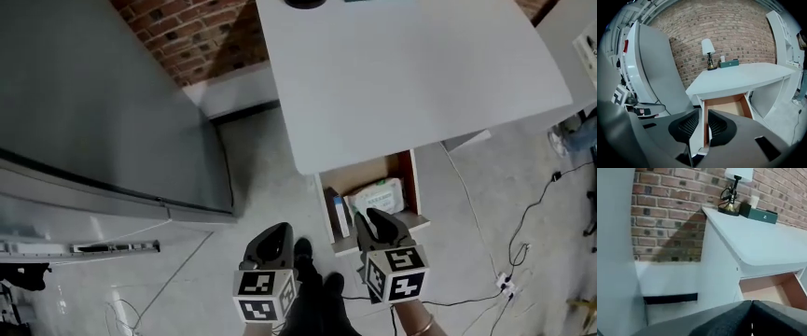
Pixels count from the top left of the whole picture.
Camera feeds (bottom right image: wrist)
Of the drawer located at 772,289 and the spot at 767,169, is the latter farther from the camera? Answer yes or no. yes
How far into the scene is the spot at 677,177, counting from the camera? [centimeters] Reply in plain English. From the viewpoint of this photo, the spot at 677,177 is 64.0 centimeters away.
If I'm looking through this camera, how far away is the spot at 677,231? [centimeters] Reply in plain English. The camera depth at the spot at 677,231 is 80.1 centimeters.
